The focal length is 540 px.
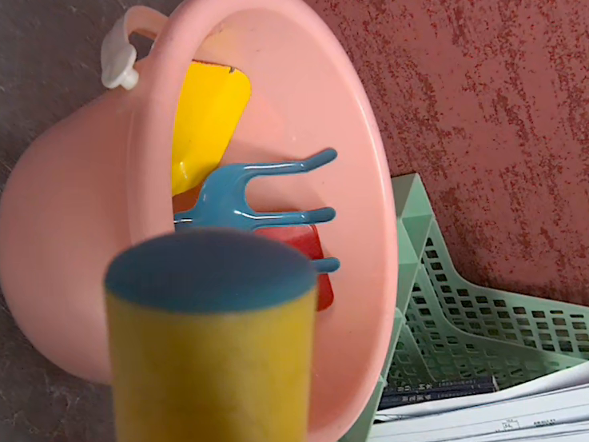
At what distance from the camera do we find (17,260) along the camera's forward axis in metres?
0.273

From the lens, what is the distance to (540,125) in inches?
23.42

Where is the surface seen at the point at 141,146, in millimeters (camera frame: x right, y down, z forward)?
(-56, -25, 190)

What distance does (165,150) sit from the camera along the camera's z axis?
19.4 cm

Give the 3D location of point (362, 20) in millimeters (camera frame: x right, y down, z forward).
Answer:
(61, -184, 566)

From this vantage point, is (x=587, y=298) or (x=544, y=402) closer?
(x=544, y=402)

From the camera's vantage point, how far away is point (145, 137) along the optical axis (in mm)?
191

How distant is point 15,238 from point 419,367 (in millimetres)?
491

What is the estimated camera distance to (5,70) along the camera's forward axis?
334 mm

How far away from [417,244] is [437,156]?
3.89 inches

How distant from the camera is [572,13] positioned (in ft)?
1.677

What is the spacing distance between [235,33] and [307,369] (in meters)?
0.252

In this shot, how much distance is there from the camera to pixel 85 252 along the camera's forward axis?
233 mm

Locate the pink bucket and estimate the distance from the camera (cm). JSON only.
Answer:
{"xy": [65, 252], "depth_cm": 24.3}

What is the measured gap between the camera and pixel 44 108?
355 mm

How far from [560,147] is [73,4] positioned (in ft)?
1.603

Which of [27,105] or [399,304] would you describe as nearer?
[27,105]

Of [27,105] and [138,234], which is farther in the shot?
[27,105]
